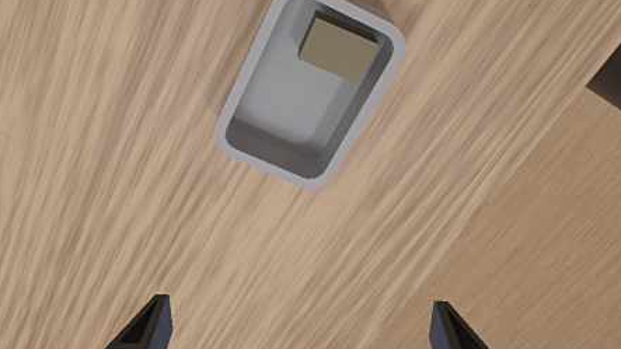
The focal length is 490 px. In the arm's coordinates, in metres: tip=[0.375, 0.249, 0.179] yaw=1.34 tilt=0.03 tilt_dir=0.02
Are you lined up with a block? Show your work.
Block: pixel (337, 46)
Going straight down, the gripper lands at: (302, 67)
Offset right in the image ≈ 0.021 m
Offset up in the image ≈ 0.020 m
Image right, in the arm's axes = (cos(yaw), sin(yaw)) = (cos(1.34), sin(1.34)) = (0.229, 0.973)
Image up, in the arm's axes = (-sin(yaw), cos(yaw)) = (-0.973, 0.229)
Move = offset right × image right + offset up × image up = 0.021 × (0.229, 0.973) + 0.020 × (-0.973, 0.229) = (-0.015, 0.025) m
Target = tip + move = (0.375, 0.249) + (-0.015, 0.025) = (0.360, 0.274) m
Distance to move = √((-0.015)² + 0.025²) = 0.029 m
Lined up (within 0.02 m)? 0.029 ≥ 0.02, so no
